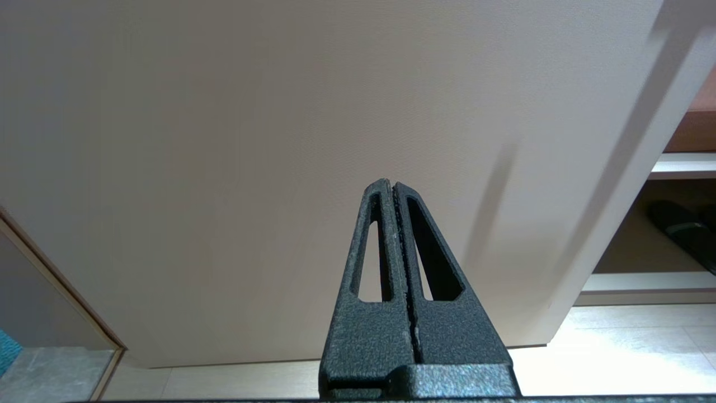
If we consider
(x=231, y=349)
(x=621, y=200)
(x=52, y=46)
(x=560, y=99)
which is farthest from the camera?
(x=231, y=349)

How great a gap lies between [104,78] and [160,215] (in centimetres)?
20.5

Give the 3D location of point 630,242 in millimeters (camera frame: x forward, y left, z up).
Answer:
(998, -754, -92)

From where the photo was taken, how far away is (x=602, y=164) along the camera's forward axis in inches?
20.17

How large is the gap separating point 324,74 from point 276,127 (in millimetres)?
91

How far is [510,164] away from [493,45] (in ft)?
0.56

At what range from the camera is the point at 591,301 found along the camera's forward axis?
0.91m

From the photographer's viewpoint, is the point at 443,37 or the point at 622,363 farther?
the point at 622,363

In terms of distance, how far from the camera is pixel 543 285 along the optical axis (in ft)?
2.25

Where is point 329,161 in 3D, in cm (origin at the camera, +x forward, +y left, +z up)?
(48.8, 3.9, 6.3)

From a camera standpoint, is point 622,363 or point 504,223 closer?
point 504,223

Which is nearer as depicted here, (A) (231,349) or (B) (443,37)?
(B) (443,37)

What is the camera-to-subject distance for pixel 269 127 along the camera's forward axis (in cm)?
45.3

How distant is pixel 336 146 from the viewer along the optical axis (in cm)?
47.5

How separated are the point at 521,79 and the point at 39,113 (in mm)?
571

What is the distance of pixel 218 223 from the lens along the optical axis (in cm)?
55.1

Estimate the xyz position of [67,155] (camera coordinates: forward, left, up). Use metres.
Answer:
(0.463, 0.374, 0.069)

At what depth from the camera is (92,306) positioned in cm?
67.3

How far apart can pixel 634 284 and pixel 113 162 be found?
3.695ft

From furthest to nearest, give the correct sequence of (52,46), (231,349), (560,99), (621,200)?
(231,349) > (621,200) > (560,99) > (52,46)

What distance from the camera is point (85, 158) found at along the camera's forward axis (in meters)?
0.47

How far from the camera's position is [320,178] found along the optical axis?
505 millimetres

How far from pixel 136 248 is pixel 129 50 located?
1.062 ft
